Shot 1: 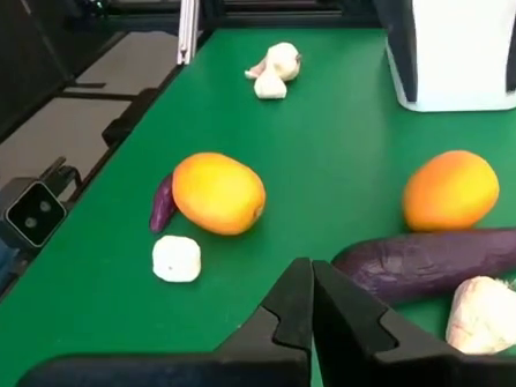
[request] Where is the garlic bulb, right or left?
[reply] Right
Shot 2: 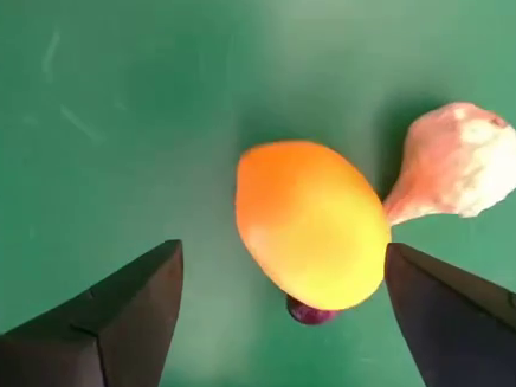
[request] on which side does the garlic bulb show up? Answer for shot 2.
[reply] Right
